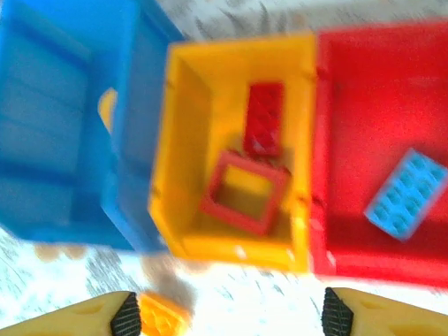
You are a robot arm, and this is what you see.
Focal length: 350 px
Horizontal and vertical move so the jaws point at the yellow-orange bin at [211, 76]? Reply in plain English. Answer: Adjust 0.01 metres left and 0.02 metres up.
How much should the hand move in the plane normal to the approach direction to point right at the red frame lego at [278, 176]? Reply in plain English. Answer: Go 0.04 metres right and 0.05 metres down.
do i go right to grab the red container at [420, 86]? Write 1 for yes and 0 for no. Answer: 1
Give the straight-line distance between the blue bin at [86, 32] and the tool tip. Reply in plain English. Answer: Distance is 0.37 metres.
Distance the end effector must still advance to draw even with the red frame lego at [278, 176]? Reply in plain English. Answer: Roughly 0.19 metres ahead of the tips.
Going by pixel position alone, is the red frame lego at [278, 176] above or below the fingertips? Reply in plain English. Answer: The red frame lego at [278, 176] appears above the fingertips in the frame.
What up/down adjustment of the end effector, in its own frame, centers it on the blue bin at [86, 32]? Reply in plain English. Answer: Move the gripper 0.05 metres up.
